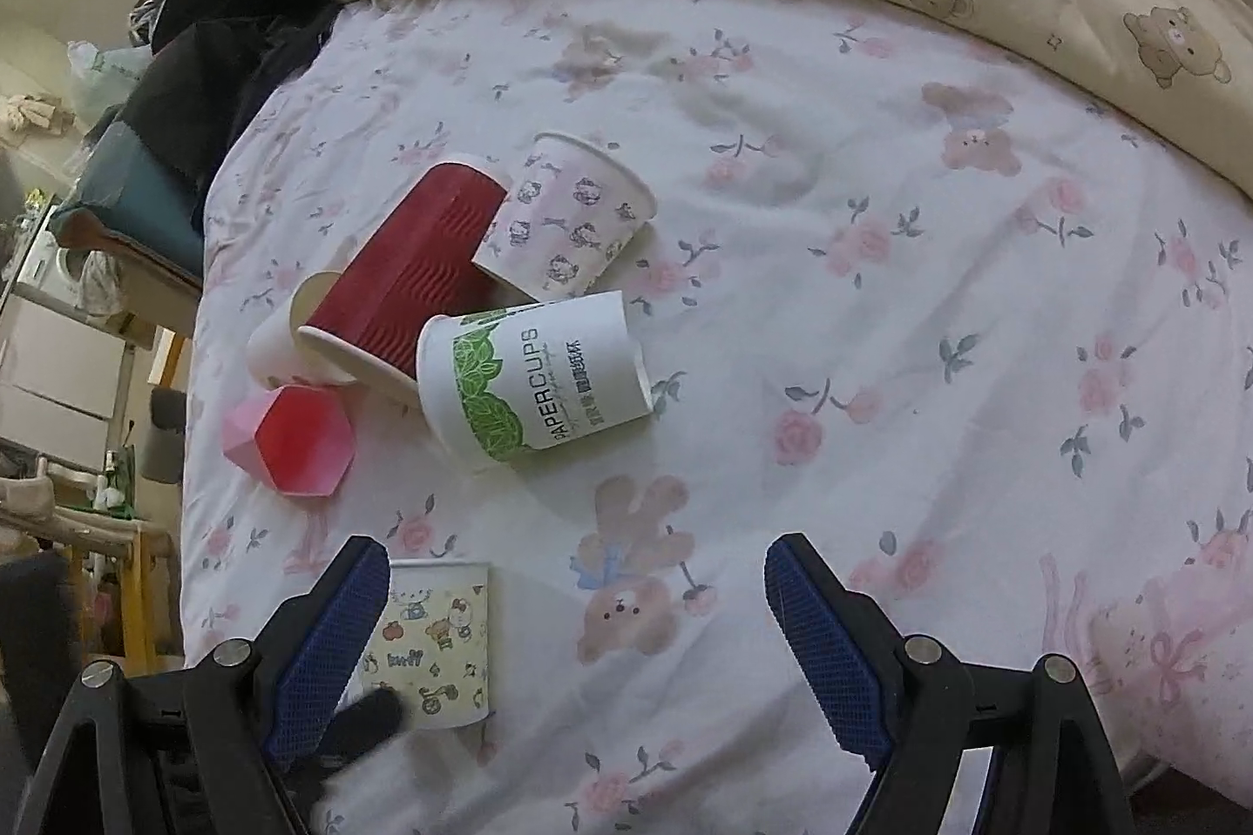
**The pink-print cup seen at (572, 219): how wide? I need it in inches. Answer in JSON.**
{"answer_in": 2.3}

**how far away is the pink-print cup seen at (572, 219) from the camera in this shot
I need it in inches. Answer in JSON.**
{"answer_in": 8.8}

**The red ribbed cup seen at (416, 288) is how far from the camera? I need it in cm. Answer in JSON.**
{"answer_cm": 24.2}

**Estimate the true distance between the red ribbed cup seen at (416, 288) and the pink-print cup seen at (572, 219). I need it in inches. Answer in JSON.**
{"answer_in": 3.2}

